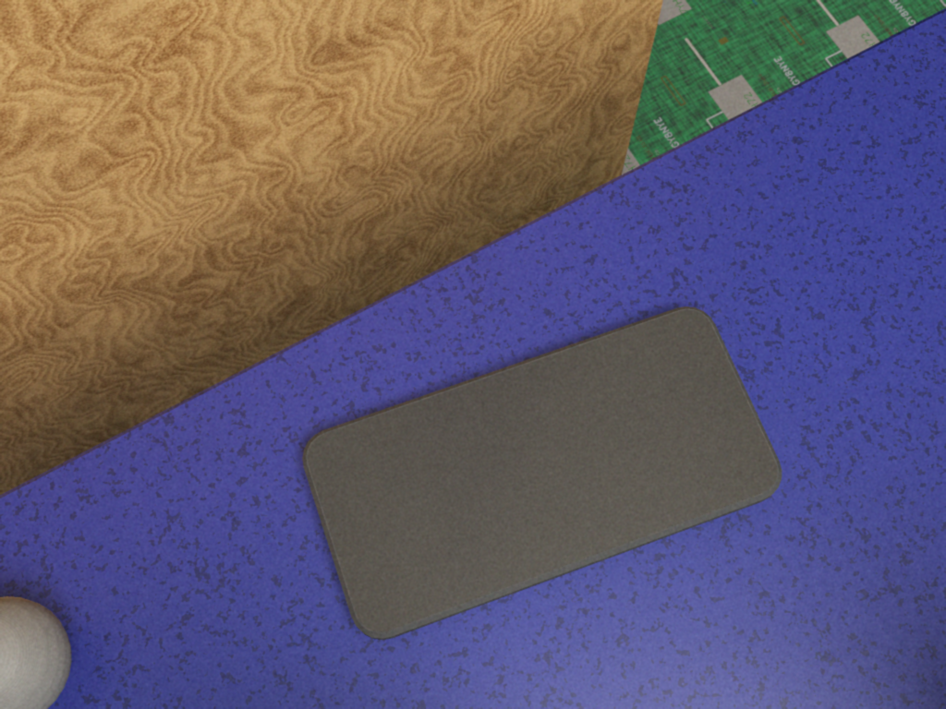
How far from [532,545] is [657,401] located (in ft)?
0.218

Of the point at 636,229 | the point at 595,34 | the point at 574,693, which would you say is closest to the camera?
the point at 574,693

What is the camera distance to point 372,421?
1.272 feet

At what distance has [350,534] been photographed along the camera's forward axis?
374 millimetres

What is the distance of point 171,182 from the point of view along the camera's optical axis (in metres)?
0.612

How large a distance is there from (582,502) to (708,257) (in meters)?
0.107

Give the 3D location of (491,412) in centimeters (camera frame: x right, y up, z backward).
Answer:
(0.6, -2.0, -38.8)

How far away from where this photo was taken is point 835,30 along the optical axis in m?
1.449

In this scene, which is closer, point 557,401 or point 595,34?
point 557,401

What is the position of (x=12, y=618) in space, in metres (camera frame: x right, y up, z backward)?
(-0.139, -0.080, -0.340)

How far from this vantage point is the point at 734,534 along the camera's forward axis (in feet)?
1.252

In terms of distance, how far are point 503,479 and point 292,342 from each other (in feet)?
1.719

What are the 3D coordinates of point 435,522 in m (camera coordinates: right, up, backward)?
(-0.012, -0.056, -0.375)

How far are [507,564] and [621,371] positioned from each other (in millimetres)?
78

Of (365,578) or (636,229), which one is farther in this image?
(636,229)

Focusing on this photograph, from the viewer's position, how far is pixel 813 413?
396 millimetres

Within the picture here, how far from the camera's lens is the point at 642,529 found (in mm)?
374

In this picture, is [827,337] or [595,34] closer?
[827,337]

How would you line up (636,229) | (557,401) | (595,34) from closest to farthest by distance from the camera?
(557,401) < (636,229) < (595,34)

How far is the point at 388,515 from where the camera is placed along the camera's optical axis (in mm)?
376

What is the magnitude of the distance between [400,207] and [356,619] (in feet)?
1.484

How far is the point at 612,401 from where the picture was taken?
389 mm

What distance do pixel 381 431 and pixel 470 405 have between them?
32 millimetres
